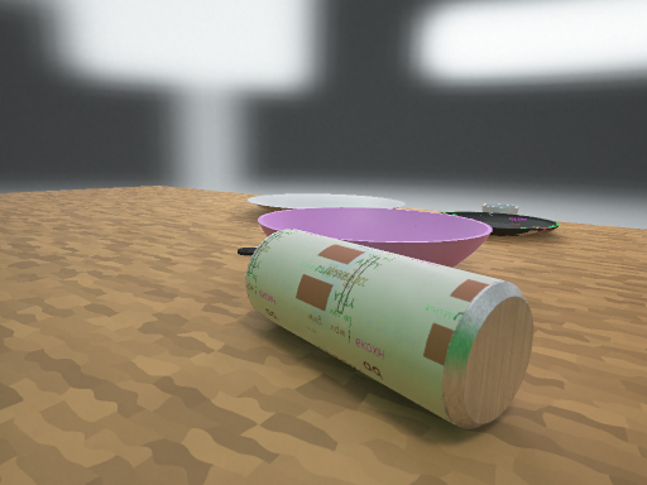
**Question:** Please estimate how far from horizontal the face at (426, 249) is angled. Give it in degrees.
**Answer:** Approximately 61°

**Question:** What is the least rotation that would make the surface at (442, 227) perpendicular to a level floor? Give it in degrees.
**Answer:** Approximately 36°

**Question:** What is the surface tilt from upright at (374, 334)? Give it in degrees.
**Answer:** Approximately 8°

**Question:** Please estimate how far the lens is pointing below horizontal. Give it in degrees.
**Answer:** Approximately 11°

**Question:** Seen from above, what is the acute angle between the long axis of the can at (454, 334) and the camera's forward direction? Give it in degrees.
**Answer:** Approximately 39°

